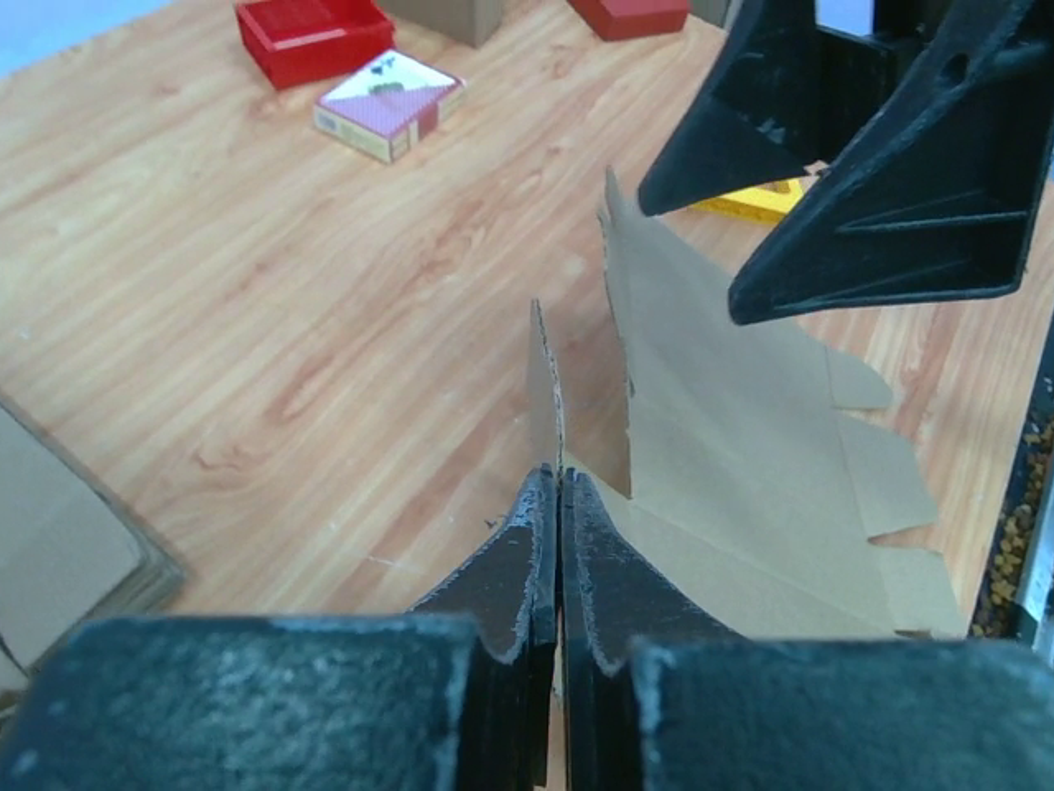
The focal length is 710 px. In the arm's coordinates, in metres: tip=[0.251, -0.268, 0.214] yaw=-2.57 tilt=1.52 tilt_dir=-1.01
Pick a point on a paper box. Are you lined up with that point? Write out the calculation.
Paper box: pixel (4, 552)
Going straight down, the gripper lands at: (515, 710)
Gap right in the image ≈ -0.217 m
Gap up in the image ≈ 0.048 m
Image right, in the arm's axes = (cos(yaw), sin(yaw)) = (cos(-2.57), sin(-2.57)) = (-0.841, -0.541)
Image up, in the arm's axes = (-sin(yaw), cos(yaw)) = (0.541, -0.841)
Move = gap right × image right + gap up × image up = -0.217 × (-0.841, -0.541) + 0.048 × (0.541, -0.841) = (0.208, 0.077) m
Goal = tip + move = (0.251, -0.268) + (0.208, 0.077) = (0.459, -0.191) m
Length of the move = √(0.208² + 0.077²) = 0.222 m
Lined up (within 0.02 m)? 0.222 ≥ 0.02, so no
